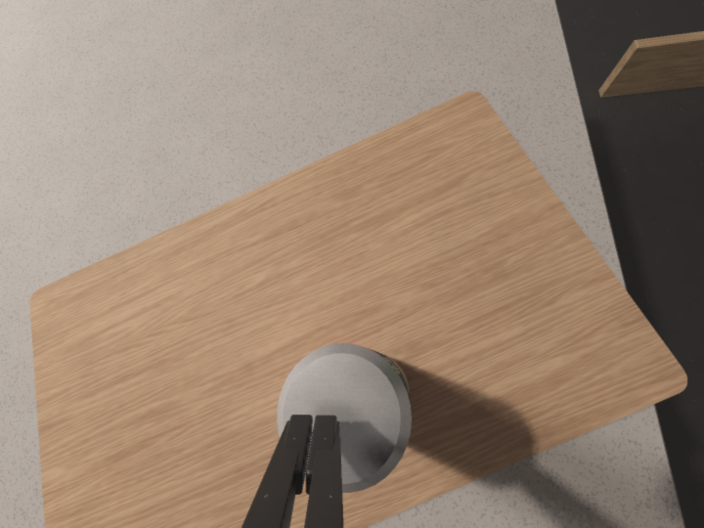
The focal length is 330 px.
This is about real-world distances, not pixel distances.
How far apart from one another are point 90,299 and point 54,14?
0.44m

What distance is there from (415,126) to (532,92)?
0.364ft

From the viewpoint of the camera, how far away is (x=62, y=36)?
0.44 metres

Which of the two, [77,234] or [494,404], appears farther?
[77,234]

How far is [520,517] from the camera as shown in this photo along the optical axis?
8.41 inches

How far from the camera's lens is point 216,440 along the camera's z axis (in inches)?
10.10

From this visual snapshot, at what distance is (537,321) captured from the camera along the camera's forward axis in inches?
9.65

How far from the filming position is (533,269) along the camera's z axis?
256 mm

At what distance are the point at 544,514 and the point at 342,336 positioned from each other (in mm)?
176

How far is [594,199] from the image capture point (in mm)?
265

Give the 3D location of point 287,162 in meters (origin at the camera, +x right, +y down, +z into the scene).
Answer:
(-0.063, -0.100, 0.322)

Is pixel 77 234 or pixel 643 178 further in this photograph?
pixel 643 178

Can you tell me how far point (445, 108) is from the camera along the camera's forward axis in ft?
1.02

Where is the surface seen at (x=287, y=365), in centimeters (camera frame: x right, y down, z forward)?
(-5.2, 8.2, 26.5)

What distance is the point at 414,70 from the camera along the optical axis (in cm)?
33.0

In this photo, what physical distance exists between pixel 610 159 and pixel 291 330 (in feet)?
4.71

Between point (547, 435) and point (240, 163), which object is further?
point (240, 163)

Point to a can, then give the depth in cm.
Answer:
(357, 406), 12.3 cm
